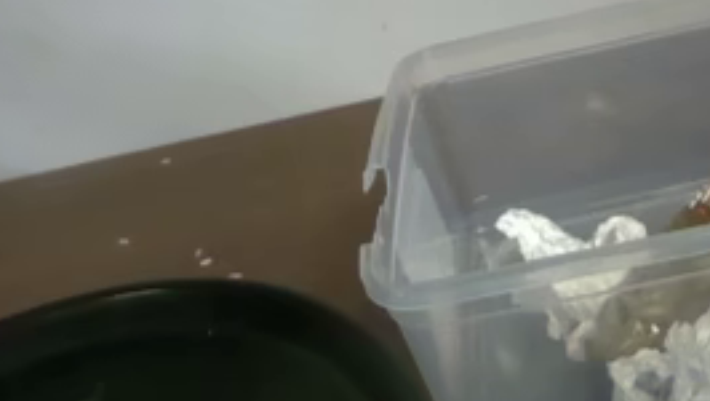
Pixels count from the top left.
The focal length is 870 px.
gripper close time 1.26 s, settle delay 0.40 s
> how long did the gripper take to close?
1.26 s
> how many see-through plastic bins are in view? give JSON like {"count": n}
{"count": 1}
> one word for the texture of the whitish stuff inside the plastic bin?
crumpled
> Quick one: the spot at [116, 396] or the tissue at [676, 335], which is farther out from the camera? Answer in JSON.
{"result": "spot at [116, 396]"}
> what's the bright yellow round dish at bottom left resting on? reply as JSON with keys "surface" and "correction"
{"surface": "brown tabletop", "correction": "the round dish is very dark, almost black-green, not bright yellow"}
